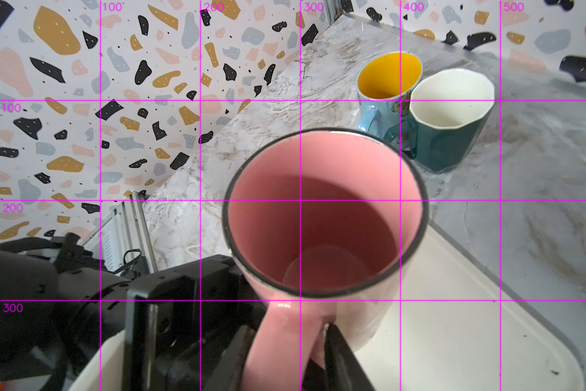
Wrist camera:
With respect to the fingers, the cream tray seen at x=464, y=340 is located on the right.
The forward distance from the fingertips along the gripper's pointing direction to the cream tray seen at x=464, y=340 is 10.8cm.
